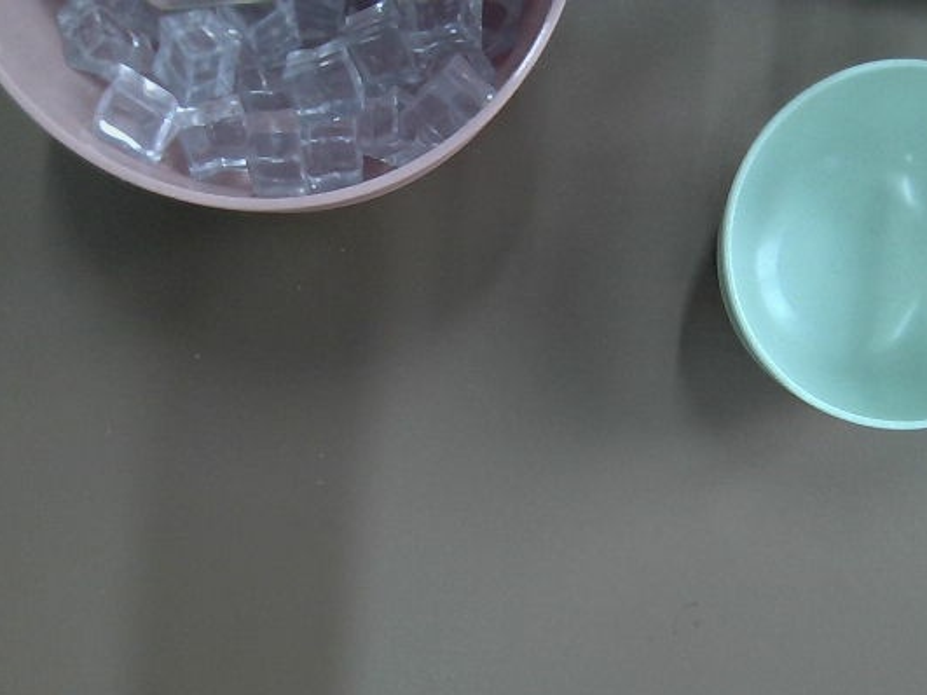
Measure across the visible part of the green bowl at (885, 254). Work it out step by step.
Actual size: about 13.4 cm
Edge pixels: (886, 61), (886, 426)
Size in pixels = 426 - 61 = 365 px
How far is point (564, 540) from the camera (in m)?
0.35
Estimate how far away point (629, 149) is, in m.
0.35
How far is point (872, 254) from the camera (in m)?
0.35
